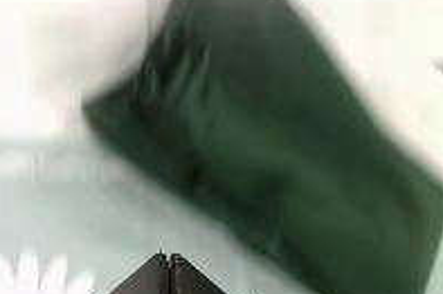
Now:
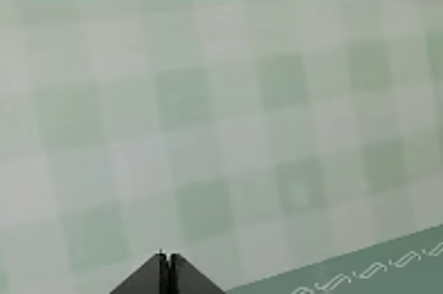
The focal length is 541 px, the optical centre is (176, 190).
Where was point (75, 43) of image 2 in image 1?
out of view
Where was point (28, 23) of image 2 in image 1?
out of view
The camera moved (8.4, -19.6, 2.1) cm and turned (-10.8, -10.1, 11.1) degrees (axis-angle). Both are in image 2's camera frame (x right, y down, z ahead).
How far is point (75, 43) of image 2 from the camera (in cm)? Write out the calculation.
Match in image 1: out of view, so can't triangulate
Depth by eye ≈ 33.6 cm
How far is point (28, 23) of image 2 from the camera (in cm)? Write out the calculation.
Match in image 1: out of view, so can't triangulate
Depth by eye ≈ 32.6 cm
